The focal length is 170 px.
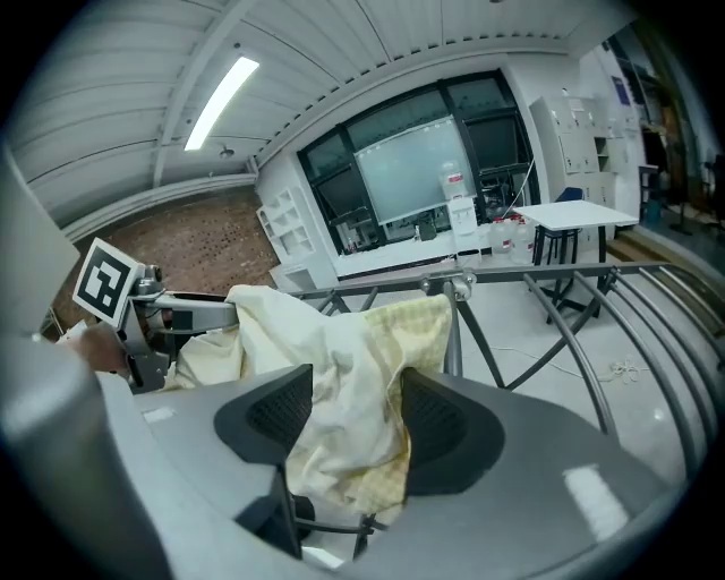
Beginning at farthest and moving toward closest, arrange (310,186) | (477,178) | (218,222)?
(310,186), (218,222), (477,178)

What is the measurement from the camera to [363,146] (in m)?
2.278

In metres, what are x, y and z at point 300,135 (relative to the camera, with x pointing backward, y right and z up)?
(-2.101, -0.938, 2.354)

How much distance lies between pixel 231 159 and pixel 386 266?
326.2 centimetres

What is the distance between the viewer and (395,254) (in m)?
2.590

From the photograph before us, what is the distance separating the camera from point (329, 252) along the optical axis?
3.050m

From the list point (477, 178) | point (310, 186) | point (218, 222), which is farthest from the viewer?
point (310, 186)

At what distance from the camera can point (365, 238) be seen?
308.6cm

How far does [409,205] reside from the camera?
97.61 inches

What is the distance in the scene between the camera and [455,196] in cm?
174.5

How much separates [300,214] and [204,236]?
1.593 m

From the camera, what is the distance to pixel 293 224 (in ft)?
8.854

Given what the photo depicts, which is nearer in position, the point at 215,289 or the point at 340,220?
the point at 215,289

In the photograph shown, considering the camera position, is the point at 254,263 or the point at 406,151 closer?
the point at 406,151

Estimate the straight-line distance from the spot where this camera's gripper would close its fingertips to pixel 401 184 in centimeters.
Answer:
283.0

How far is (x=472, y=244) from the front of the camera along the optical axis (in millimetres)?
1838

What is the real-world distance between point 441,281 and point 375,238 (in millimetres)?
2853

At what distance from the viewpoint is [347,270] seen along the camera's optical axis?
120.96 inches

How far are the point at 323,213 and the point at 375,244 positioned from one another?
3.690 feet

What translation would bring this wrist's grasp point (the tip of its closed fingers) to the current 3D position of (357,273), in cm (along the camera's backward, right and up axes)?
(-292.3, -4.7, 25.0)

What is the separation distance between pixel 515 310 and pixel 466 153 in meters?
2.163

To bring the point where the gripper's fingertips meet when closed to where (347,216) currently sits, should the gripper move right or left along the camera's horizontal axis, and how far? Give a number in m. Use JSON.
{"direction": "left", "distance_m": 0.228}

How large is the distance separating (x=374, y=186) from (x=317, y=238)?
1280 mm

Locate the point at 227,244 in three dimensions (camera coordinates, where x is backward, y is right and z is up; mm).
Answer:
(-2390, -2222, 676)

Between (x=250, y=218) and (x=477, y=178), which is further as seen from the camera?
(x=250, y=218)

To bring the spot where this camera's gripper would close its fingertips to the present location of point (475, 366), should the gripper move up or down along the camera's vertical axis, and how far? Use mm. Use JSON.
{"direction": "down", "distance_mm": 438}

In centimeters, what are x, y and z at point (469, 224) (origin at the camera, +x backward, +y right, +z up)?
(-176.6, 129.5, 70.9)
